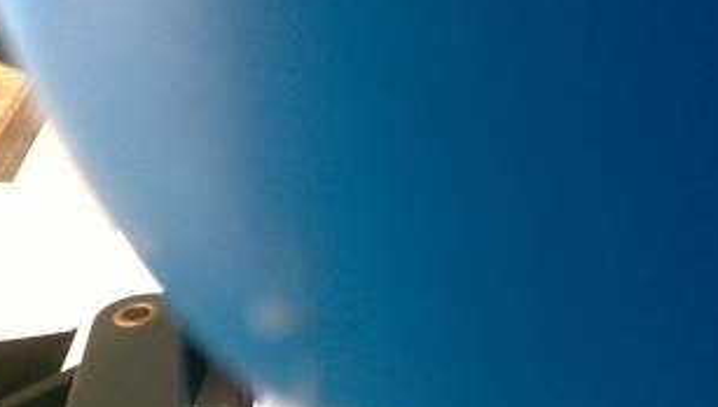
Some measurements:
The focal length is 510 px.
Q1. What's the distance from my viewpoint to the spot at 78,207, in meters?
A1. 1.226 m

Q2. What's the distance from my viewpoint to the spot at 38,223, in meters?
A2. 1.192 m

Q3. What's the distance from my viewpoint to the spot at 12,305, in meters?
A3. 1.052 m

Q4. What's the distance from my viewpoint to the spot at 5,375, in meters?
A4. 0.414 m

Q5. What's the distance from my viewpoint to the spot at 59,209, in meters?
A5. 1.218 m

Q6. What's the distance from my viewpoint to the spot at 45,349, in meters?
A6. 0.432 m

